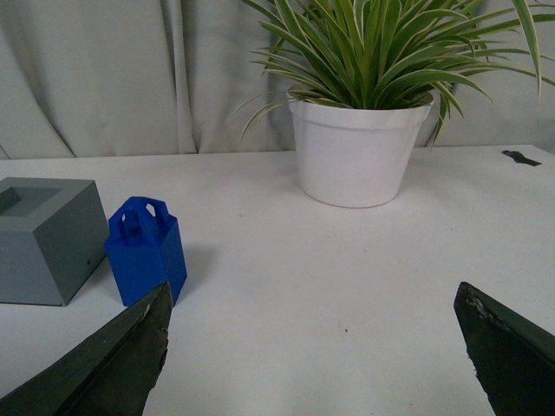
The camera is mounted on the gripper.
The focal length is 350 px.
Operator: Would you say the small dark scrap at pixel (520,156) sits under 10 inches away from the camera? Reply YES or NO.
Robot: NO
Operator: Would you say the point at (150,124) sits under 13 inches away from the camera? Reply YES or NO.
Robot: NO
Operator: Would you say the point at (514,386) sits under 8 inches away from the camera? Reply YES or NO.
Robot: YES
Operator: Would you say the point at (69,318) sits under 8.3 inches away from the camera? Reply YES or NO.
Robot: NO
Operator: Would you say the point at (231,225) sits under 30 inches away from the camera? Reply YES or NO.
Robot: YES
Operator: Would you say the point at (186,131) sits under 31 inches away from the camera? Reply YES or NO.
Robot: YES
